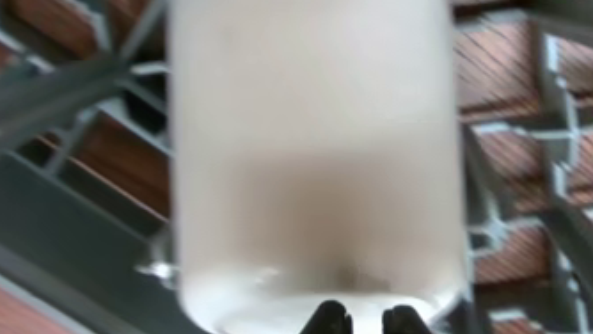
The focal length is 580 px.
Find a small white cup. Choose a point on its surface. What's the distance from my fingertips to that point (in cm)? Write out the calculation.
Where the fingertips would meet: pixel (363, 331), depth: about 9.5 cm
Small white cup: pixel (316, 125), depth: about 10.9 cm
Ahead = object depth - fingertip depth = 10.9 - 9.5 = 1.4 cm
Right of the fingertips: about -0.9 cm
Down from the fingertips: about -3.4 cm
Distance = sqrt(ahead^2 + right^2 + down^2) = sqrt(1.4^2 + (-0.9)^2 + (-3.4)^2) = 3.8 cm
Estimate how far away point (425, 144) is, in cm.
11.8
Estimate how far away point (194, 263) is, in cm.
11.2
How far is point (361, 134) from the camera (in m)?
0.111
